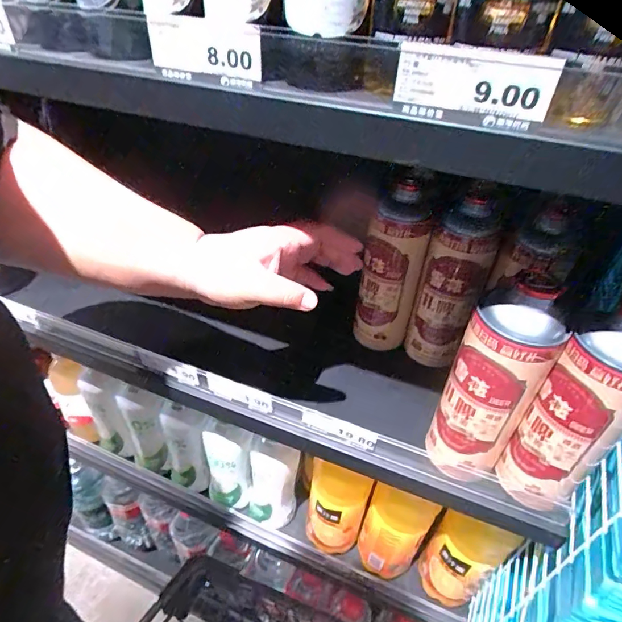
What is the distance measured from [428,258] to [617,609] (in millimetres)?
386

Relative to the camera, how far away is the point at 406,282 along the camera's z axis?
1.837 ft

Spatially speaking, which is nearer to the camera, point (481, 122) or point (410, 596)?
point (481, 122)

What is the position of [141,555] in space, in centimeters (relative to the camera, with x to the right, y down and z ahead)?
(-43.4, 62.5, 109.3)

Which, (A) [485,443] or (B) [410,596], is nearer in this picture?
(A) [485,443]

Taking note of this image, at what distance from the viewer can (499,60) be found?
24.0 cm

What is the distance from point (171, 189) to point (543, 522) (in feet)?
1.654

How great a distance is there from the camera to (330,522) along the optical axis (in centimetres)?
68.6

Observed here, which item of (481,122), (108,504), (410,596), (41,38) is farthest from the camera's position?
(108,504)

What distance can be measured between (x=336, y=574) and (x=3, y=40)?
0.839 meters

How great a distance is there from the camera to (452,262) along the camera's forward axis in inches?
20.26

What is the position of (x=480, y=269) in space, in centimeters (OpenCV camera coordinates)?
(20.2, -4.9, 50.7)

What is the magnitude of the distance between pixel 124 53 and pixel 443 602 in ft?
2.824

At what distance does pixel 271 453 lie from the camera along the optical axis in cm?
66.0

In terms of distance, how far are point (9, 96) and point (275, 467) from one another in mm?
568

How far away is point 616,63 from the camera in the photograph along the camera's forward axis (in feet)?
0.771

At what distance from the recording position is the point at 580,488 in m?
0.452

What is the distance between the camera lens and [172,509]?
3.209 feet

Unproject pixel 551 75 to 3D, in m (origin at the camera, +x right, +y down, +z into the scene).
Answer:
(0.133, -0.130, 0.236)

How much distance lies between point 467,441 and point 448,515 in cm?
25.4

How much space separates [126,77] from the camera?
1.102 ft

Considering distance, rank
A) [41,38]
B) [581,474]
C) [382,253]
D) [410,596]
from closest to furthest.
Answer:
[41,38]
[581,474]
[382,253]
[410,596]

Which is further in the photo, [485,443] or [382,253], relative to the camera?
[382,253]
